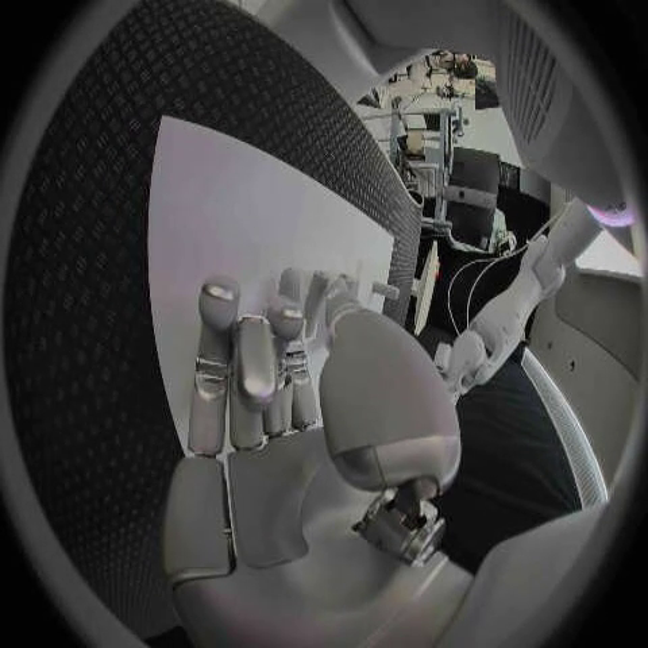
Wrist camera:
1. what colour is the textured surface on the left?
black or dark grey
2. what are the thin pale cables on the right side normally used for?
carrying power or signals
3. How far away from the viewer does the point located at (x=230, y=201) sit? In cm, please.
9.5
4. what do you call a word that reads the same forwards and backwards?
it's called a palindrome, like 'level'.
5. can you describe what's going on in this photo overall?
a robot hand with jointed fingers is held in front of a flat, pale panel lying on a dark textured surface. another robot arm reaches in from the right, and the background is cluttered with equipment and cables. the view is round and distorted, like it's through a fisheye lens.
